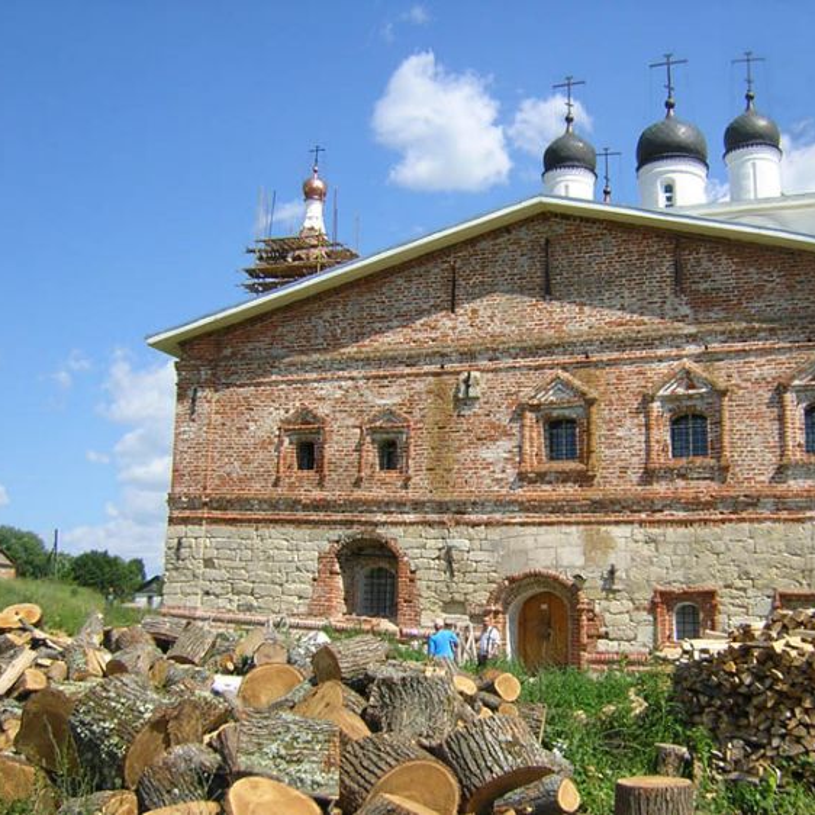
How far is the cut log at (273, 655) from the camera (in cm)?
1102.7
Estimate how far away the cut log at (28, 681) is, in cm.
957.0
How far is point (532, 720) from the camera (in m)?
9.398
